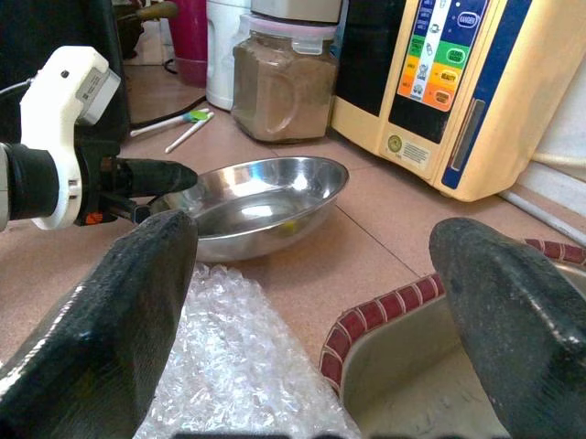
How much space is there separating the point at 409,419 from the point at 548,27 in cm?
36.2

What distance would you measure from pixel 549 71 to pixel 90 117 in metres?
0.373

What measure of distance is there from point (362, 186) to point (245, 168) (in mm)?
141

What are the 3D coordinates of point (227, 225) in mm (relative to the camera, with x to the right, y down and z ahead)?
(-53, 8, 303)

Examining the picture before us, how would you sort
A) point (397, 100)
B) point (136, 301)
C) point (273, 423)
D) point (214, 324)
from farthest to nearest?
point (397, 100) > point (214, 324) > point (273, 423) > point (136, 301)

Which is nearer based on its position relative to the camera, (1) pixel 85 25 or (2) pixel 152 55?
(1) pixel 85 25

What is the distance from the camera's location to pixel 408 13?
0.364 meters

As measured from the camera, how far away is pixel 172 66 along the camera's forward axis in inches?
29.80

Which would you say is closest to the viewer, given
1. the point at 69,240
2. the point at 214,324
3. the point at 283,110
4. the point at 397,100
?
the point at 214,324

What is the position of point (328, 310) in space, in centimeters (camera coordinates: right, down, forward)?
(2.5, 6.7, 25.8)

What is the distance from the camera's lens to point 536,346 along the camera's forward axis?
0.061 meters

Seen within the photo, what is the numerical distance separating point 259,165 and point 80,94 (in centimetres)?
16.0

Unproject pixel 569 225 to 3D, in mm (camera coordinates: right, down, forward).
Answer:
(296, 11, 389)

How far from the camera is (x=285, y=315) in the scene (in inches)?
9.84

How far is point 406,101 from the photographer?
1.269 ft

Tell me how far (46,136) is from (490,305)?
0.825ft

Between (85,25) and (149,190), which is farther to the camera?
(85,25)

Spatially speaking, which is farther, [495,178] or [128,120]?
[128,120]

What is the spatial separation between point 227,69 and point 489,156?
0.369 metres

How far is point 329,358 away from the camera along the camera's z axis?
226mm

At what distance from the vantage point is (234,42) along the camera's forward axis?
0.506m

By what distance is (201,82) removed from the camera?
651 millimetres

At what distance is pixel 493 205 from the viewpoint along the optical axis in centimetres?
41.0
